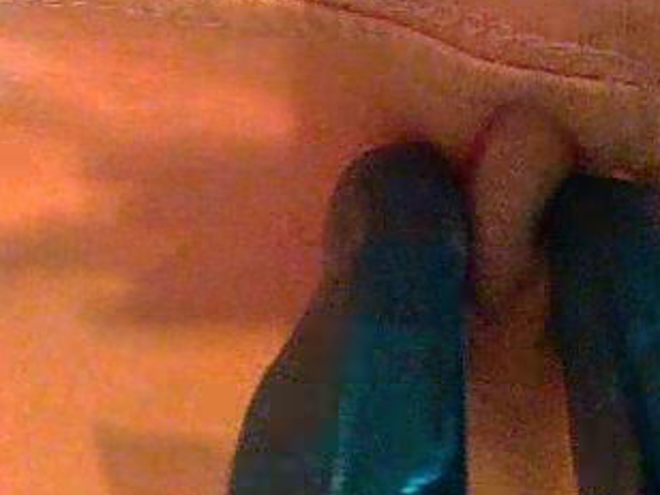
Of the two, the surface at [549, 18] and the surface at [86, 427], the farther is the surface at [86, 427].
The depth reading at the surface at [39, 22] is 9.8 cm.
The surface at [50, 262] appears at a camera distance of 12.0 cm.
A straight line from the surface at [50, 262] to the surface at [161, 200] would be 2.0 cm long.
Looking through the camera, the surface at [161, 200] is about 11.0 cm away.
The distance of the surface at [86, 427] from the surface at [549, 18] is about 9.2 cm.
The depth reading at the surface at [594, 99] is 7.7 cm.
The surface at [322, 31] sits 8.5 cm from the camera.
